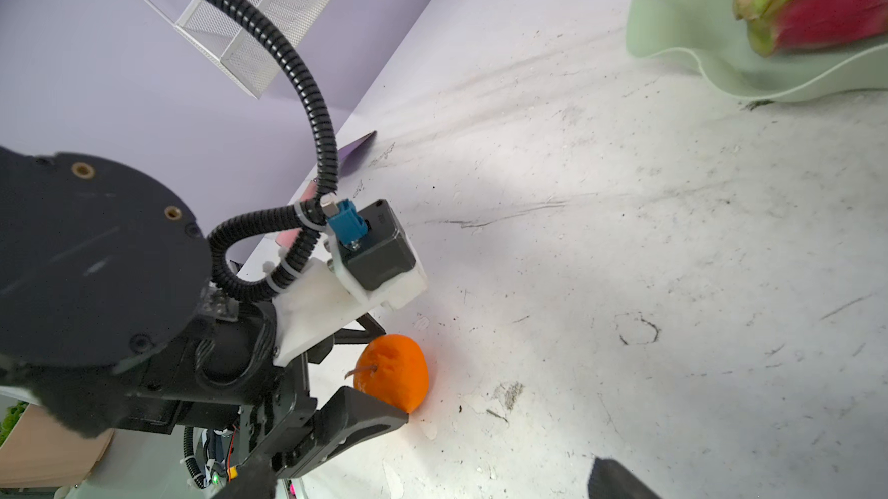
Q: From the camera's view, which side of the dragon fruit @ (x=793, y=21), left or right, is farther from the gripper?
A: Right
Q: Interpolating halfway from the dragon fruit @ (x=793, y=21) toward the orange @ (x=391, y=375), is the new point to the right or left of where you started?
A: Left
